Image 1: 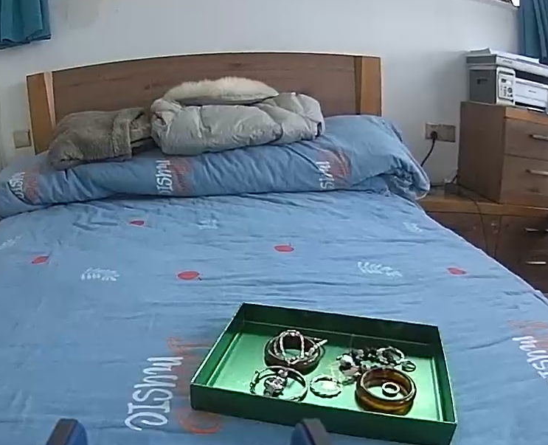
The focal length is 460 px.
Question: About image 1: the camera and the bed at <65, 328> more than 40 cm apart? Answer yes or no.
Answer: yes

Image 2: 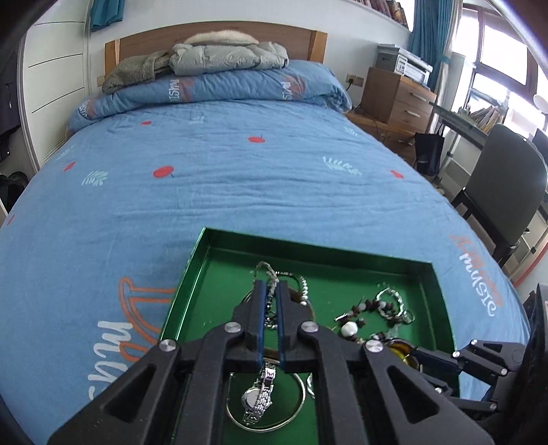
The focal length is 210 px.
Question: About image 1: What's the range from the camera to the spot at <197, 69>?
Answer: Around 187.2 cm.

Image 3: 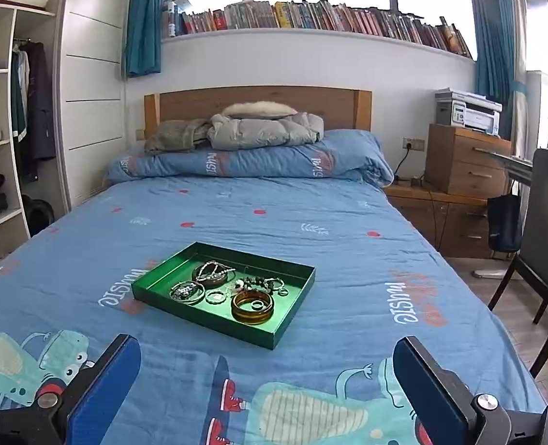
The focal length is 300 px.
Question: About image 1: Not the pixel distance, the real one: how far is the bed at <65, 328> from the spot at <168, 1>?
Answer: Just about 166.4 cm.

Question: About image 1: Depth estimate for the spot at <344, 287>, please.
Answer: That's 82.5 cm.

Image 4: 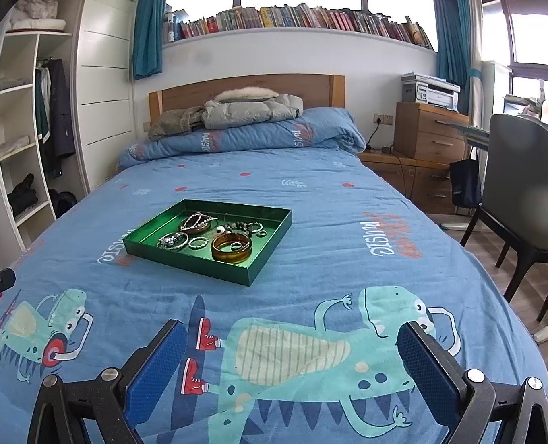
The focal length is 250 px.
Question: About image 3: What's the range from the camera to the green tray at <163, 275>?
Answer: Approximately 59.7 cm.

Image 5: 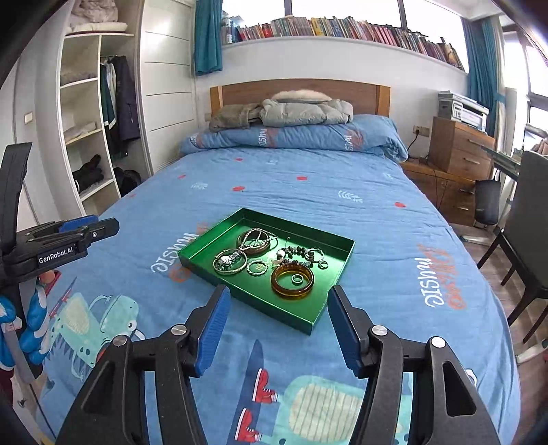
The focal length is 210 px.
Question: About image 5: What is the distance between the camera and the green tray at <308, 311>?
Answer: Somewhere near 32.2 cm.

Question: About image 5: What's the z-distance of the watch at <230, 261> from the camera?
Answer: Around 41.3 cm.

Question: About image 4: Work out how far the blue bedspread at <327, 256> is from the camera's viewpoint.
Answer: Estimated at 42.2 cm.

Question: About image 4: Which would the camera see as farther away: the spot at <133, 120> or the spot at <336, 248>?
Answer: Probably the spot at <133, 120>.

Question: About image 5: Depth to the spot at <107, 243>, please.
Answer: Around 49.3 cm.

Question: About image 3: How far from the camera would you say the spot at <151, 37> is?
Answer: Roughly 170.5 cm from the viewpoint.

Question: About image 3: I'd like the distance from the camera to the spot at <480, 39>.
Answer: About 151.5 cm from the camera.

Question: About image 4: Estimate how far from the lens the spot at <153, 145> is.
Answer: That's 141.0 cm.

